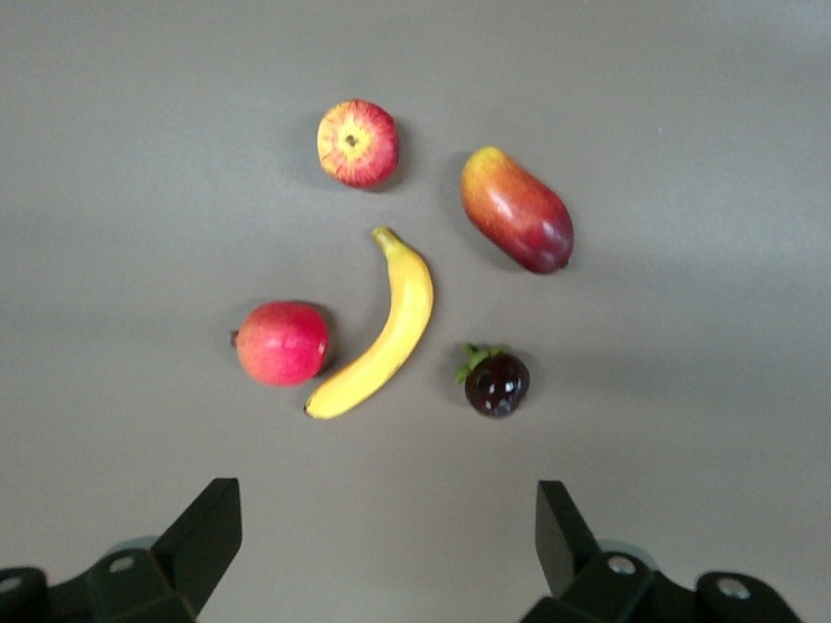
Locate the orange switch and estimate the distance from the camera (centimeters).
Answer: orange switch not visible
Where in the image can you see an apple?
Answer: x=357, y=144
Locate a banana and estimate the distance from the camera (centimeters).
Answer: x=388, y=330, 45.6 cm
